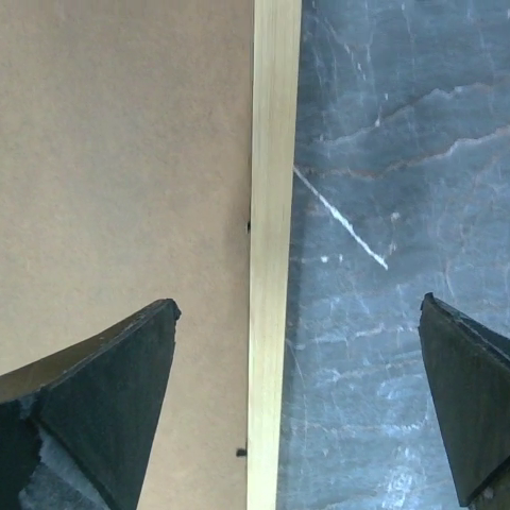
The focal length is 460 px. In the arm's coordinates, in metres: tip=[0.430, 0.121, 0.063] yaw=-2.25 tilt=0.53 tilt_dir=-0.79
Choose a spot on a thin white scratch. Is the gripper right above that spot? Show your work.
Thin white scratch: at (333, 211)
Where the gripper would land: (290, 256)
Gap right in the image ≈ 0.018 m
Gap up in the image ≈ 0.017 m
Image right, in the arm's axes = (cos(yaw), sin(yaw)) = (cos(-2.25), sin(-2.25)) = (-0.628, -0.778)
Image up, in the arm's axes = (-sin(yaw), cos(yaw)) = (0.778, -0.628)
Move = gap right × image right + gap up × image up = 0.018 × (-0.628, -0.778) + 0.017 × (0.778, -0.628) = (0.002, -0.025) m
Target = tip + move = (0.430, 0.121) + (0.002, -0.025) = (0.432, 0.096) m
Length of the move = √(0.002² + (-0.025)²) = 0.025 m
Lined up (within 0.02 m)? 0.025 ≥ 0.02, so no
